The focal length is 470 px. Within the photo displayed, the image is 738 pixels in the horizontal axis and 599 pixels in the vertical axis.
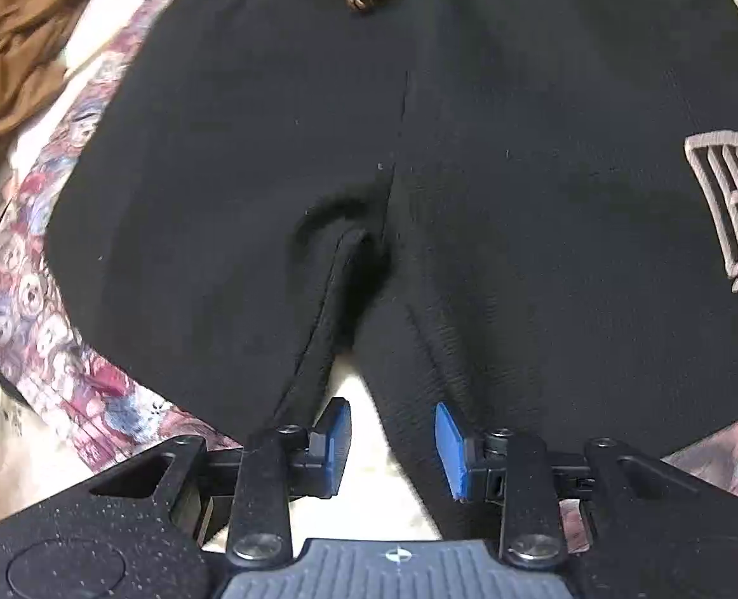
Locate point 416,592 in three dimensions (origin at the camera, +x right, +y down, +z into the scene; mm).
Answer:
(5, 37, 51)

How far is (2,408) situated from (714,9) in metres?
0.62

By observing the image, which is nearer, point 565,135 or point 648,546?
point 648,546

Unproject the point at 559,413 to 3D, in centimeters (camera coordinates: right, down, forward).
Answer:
(8.3, 5.1, 19.3)

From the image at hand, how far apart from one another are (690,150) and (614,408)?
141 millimetres

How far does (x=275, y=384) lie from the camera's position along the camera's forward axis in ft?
0.73

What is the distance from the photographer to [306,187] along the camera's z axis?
0.805 ft

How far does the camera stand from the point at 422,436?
197 millimetres

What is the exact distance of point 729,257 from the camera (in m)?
0.18

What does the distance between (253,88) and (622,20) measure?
0.24 metres

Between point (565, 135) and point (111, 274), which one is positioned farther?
point (111, 274)

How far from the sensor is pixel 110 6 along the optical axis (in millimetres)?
376

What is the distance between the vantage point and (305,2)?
0.28 meters

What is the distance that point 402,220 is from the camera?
8.73 inches

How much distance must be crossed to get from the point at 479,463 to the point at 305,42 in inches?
11.18

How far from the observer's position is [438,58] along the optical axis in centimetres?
24.0

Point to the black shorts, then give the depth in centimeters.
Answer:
[406,154], 23.0 centimeters

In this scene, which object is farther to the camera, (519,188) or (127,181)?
(127,181)
